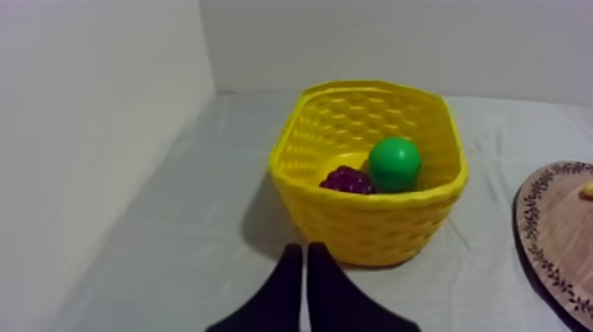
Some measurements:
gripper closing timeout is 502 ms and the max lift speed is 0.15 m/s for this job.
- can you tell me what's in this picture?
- a yellow basket holding a round green object and a dark purple bunch sits on a pale grey surface, with part of a round patterned plate on the right and dark gripper fingers at the bottom.
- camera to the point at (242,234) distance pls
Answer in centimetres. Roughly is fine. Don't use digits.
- forty-one centimetres
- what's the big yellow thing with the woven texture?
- a basket
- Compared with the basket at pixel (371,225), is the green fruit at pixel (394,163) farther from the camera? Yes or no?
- yes
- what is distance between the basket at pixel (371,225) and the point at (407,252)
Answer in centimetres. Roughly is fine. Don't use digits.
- seven centimetres
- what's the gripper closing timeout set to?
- the gripper closing timeout is 502 ms.
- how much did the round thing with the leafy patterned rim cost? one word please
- unknown
